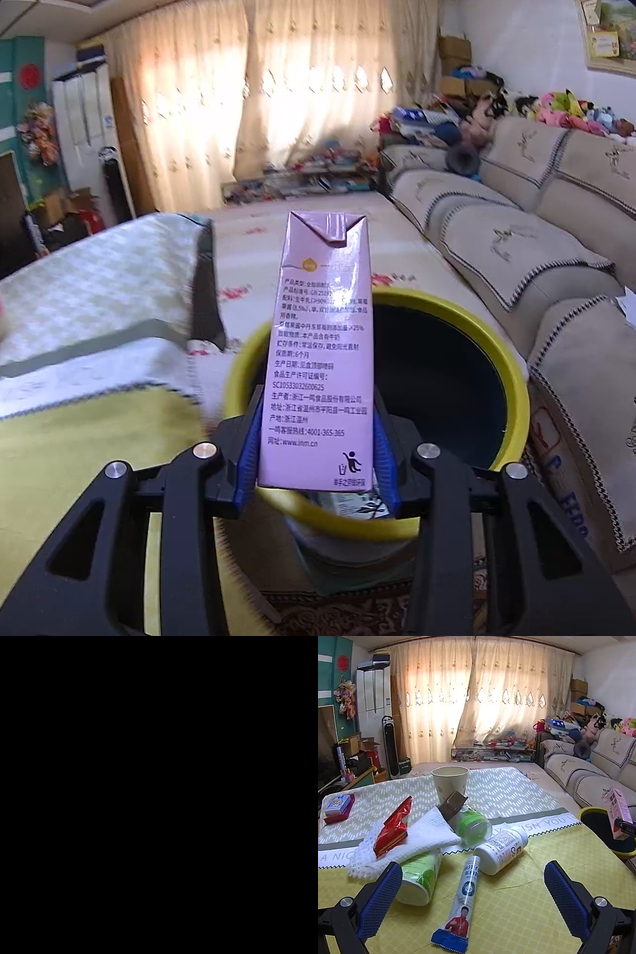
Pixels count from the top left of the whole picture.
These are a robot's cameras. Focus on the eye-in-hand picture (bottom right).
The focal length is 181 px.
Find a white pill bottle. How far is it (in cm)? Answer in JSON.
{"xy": [499, 848], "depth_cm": 23.8}
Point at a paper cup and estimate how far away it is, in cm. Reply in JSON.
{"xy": [450, 782], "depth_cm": 36.2}
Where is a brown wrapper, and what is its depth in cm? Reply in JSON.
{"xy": [452, 805], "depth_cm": 31.0}
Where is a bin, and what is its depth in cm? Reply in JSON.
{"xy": [590, 811], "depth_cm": 49.3}
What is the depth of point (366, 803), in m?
0.427
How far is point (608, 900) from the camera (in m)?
0.192
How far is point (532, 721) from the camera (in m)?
2.572
